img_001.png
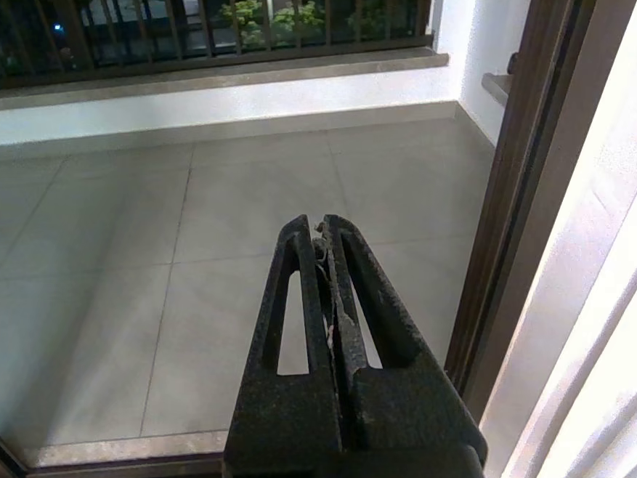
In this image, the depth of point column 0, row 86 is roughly 6.9 ft.
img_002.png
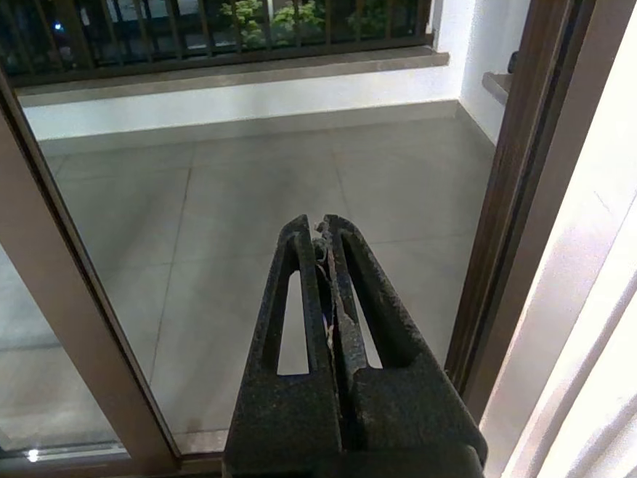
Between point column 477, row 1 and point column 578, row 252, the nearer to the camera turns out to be point column 578, row 252.
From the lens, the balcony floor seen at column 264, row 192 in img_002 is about 6.0 ft away.
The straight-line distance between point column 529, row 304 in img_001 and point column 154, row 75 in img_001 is 6.6 ft.
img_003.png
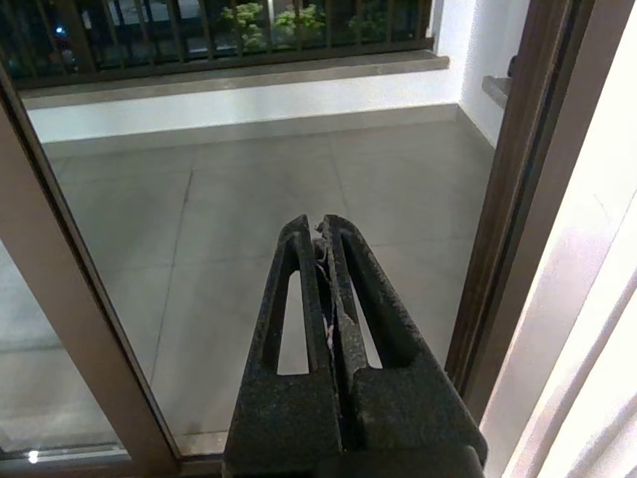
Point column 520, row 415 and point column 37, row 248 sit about 2.5 ft from each other.
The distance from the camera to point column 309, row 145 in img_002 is 6.7 ft.
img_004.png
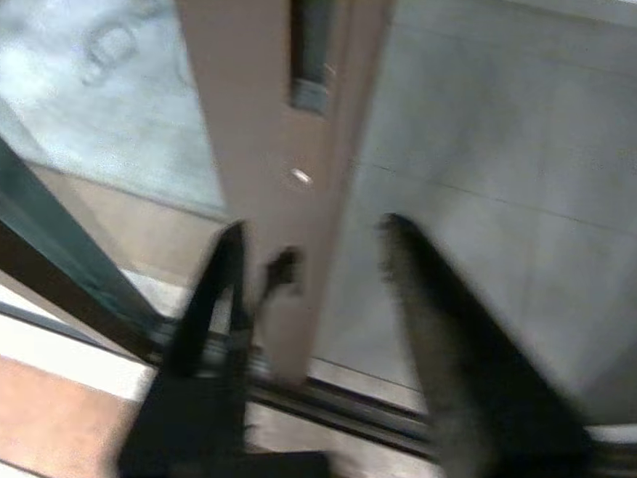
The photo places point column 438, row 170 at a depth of 4.9 ft.
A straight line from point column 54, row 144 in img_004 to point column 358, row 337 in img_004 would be 3.8 ft long.
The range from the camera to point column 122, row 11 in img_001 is 6.7 ft.
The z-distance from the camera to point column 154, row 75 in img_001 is 7.1 ft.
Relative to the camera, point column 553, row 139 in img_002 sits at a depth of 1.8 ft.
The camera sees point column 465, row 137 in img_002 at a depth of 6.8 ft.
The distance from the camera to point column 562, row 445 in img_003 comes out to 2.3 ft.
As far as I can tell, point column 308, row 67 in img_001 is 7.1 ft from the camera.
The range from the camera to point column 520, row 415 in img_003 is 2.5 ft.
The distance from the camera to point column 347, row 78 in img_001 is 7.1 ft.
